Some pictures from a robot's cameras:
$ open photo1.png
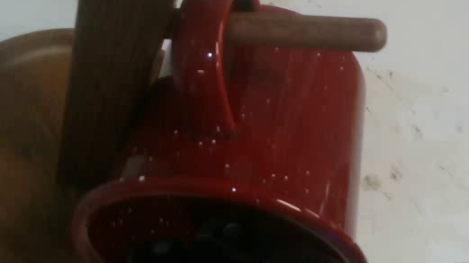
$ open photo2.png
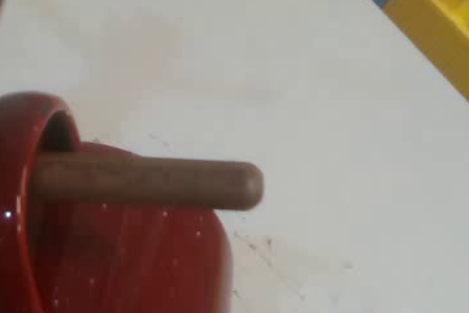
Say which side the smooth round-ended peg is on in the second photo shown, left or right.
left

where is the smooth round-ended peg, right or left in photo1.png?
right

